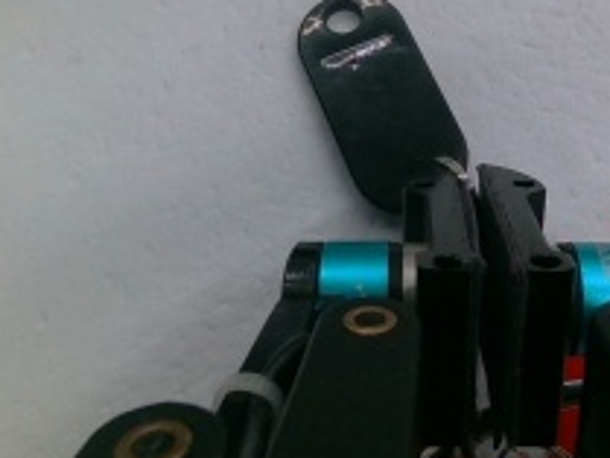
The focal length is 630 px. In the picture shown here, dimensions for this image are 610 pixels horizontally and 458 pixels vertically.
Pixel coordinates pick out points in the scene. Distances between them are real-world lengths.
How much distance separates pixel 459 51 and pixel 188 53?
54 mm

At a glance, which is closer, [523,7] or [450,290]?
[450,290]

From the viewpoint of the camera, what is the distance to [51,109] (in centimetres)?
12.8

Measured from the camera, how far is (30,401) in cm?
11.5

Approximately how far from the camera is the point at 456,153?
112mm

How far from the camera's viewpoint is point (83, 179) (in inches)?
4.88

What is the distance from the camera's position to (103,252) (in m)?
0.120

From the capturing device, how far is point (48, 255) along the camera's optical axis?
0.121 meters

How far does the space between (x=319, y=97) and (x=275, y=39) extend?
17 millimetres

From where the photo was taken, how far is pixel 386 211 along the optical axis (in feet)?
0.357

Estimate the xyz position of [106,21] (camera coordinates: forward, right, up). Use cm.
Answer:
(13.1, -3.9, 4.2)

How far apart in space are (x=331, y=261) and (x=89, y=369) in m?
0.053

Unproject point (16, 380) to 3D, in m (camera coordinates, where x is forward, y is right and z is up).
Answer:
(0.116, -0.048, -0.025)

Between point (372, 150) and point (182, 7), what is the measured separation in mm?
51

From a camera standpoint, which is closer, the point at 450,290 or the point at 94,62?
the point at 450,290

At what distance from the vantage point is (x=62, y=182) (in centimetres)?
12.4

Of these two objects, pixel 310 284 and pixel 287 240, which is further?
pixel 287 240

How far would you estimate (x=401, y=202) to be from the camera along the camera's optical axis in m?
0.100

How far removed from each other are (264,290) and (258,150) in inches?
1.04

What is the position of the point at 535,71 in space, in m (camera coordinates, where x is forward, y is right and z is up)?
(0.118, 0.045, 0.031)
